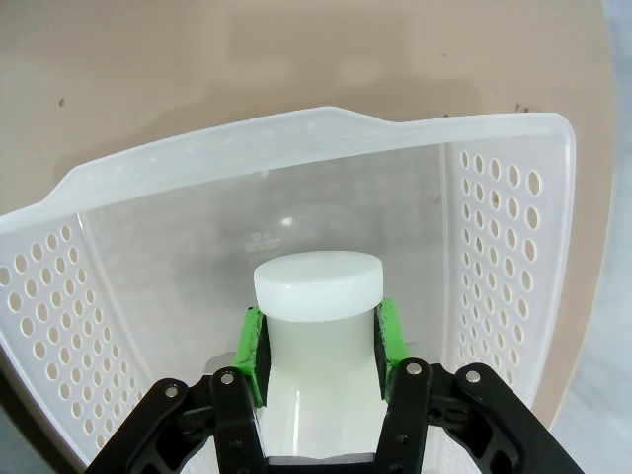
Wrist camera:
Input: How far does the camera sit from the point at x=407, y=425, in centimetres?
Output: It's 8 cm away.
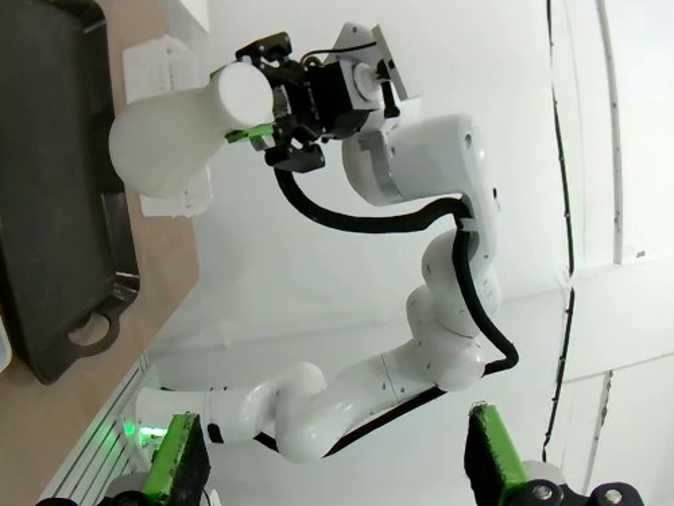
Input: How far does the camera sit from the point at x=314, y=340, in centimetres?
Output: It's 177 cm away.
